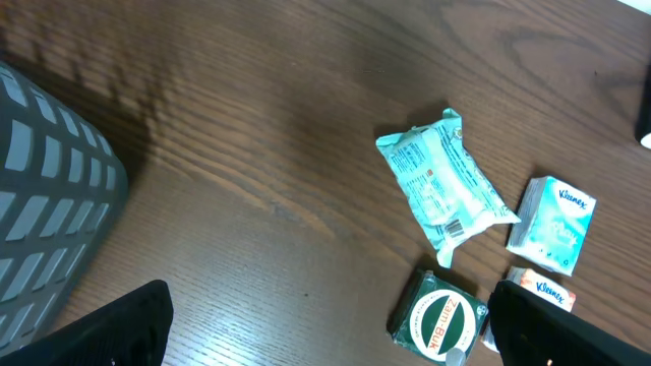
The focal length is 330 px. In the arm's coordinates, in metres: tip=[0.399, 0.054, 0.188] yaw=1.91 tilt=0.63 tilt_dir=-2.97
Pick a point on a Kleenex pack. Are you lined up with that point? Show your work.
Kleenex pack: at (556, 207)
Where the gripper would land if lowered vertically: (299, 258)
Error right in the image: about 0.222 m
Error up in the image: about 0.045 m
Image right, in the arm's axes = (cos(yaw), sin(yaw)) = (cos(1.91), sin(1.91)) = (-0.333, 0.943)
Image up, in the arm's axes = (-sin(yaw), cos(yaw)) = (-0.943, -0.333)
Move = error right * image right + error up * image up = 0.222 * (-0.333, 0.943) + 0.045 * (-0.943, -0.333) = (-0.116, 0.194) m
Target = tip + move = (0.399, 0.054) + (-0.116, 0.194) = (0.283, 0.248) m
Length of the move = sqrt((-0.116)^2 + 0.194^2) = 0.226 m
Lined up (within 0.02 m)? 0.226 >= 0.02, so no
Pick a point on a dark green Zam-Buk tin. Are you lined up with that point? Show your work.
Dark green Zam-Buk tin: at (439, 315)
Where the gripper would land if lowered vertically: (299, 258)
Error right in the image: about 0.114 m
Error up in the image: about -0.044 m
Image right, in the arm's axes = (cos(yaw), sin(yaw)) = (cos(1.91), sin(1.91)) = (-0.333, 0.943)
Image up, in the arm's axes = (-sin(yaw), cos(yaw)) = (-0.943, -0.333)
Move = error right * image right + error up * image up = 0.114 * (-0.333, 0.943) + (-0.044) * (-0.943, -0.333) = (0.004, 0.122) m
Target = tip + move = (0.399, 0.054) + (0.004, 0.122) = (0.403, 0.176) m
Length of the move = sqrt(0.004^2 + 0.122^2) = 0.122 m
Lined up (within 0.02 m)? 0.122 >= 0.02, so no
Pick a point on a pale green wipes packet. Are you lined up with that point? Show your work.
Pale green wipes packet: at (458, 206)
Where the gripper would land if lowered vertically: (299, 258)
Error right in the image: about 0.128 m
Error up in the image: about 0.044 m
Image right, in the arm's axes = (cos(yaw), sin(yaw)) = (cos(1.91), sin(1.91)) = (-0.333, 0.943)
Image up, in the arm's axes = (-sin(yaw), cos(yaw)) = (-0.943, -0.333)
Move = error right * image right + error up * image up = 0.128 * (-0.333, 0.943) + 0.044 * (-0.943, -0.333) = (-0.084, 0.106) m
Target = tip + move = (0.399, 0.054) + (-0.084, 0.106) = (0.315, 0.160) m
Length of the move = sqrt((-0.084)^2 + 0.106^2) = 0.135 m
Lined up (within 0.02 m)? 0.135 >= 0.02, so no
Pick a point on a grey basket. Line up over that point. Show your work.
Grey basket: at (62, 176)
Where the gripper would land if lowered vertically: (299, 258)
Error right in the image: about -0.132 m
Error up in the image: about 0.049 m
Image right, in the arm's axes = (cos(yaw), sin(yaw)) = (cos(1.91), sin(1.91)) = (-0.333, 0.943)
Image up, in the arm's axes = (-sin(yaw), cos(yaw)) = (-0.943, -0.333)
Move = error right * image right + error up * image up = -0.132 * (-0.333, 0.943) + 0.049 * (-0.943, -0.333) = (-0.002, -0.141) m
Target = tip + move = (0.399, 0.054) + (-0.002, -0.141) = (0.397, -0.087) m
Length of the move = sqrt((-0.002)^2 + (-0.141)^2) = 0.141 m
Already lined up (within 0.02 m)? 0.141 >= 0.02, so no
